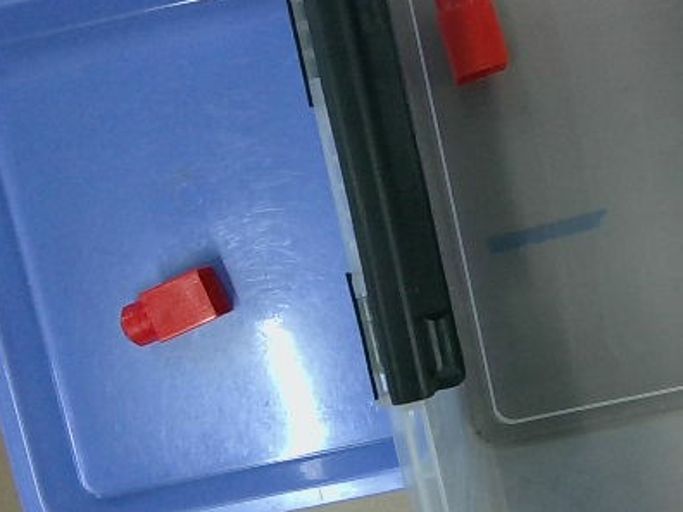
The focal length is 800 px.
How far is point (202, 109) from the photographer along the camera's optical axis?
49.7 centimetres

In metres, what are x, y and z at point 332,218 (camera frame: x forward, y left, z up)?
(0.492, 0.005, 0.023)

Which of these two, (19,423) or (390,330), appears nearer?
(390,330)

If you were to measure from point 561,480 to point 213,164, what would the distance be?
0.28 m

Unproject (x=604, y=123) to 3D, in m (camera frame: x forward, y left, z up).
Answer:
(0.467, -0.157, 0.080)

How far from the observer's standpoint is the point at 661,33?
0.46 meters

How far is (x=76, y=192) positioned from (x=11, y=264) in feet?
0.19

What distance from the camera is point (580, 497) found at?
1.314ft

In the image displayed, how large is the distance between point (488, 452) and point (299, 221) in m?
0.18

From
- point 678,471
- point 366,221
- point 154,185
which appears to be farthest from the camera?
point 154,185

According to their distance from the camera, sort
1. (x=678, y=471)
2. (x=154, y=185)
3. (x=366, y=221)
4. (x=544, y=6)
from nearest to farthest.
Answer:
(x=366, y=221) < (x=678, y=471) < (x=544, y=6) < (x=154, y=185)

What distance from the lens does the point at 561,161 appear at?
0.47m

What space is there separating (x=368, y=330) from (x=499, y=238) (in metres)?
0.17

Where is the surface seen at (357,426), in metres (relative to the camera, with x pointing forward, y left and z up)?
(0.497, -0.010, -0.107)

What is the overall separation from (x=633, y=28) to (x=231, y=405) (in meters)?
0.34

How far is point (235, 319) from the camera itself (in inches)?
19.78

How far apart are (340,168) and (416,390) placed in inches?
3.68

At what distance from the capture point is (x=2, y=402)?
493mm

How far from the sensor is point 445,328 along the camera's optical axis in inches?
12.66

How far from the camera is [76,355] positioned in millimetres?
515

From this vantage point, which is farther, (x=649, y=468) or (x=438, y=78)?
(x=438, y=78)

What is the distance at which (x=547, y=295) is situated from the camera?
47.7cm

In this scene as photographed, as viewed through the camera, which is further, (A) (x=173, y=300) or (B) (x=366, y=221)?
(A) (x=173, y=300)
